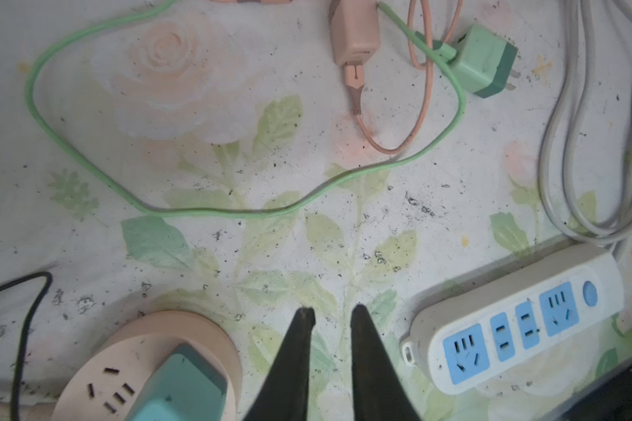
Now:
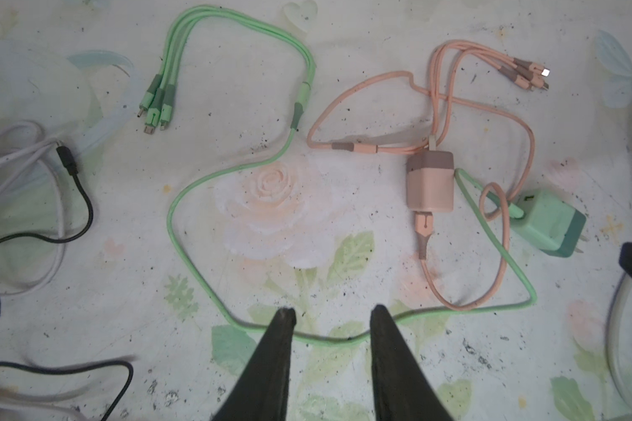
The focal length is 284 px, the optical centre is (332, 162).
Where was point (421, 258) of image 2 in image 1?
[356, 114]
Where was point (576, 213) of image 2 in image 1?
[508, 44]
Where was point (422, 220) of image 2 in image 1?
[351, 71]
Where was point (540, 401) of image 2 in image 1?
[481, 237]
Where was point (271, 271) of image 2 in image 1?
[184, 151]
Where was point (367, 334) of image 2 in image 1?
[305, 201]
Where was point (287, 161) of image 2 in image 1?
[183, 21]
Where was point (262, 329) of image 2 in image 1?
[184, 214]
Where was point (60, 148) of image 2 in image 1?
out of view
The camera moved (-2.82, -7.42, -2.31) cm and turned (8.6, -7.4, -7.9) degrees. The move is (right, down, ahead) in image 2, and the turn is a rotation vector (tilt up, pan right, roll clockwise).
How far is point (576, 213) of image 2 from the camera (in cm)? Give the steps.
Same point in image 1: (508, 44)
Lens distortion: small, but non-square pixels can throw off triangulation
Depth by eye ≈ 24.5 cm
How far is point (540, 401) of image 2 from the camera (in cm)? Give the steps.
Same point in image 1: (481, 237)
Lens distortion: small, but non-square pixels can throw off triangulation
Depth by eye ≈ 24.3 cm
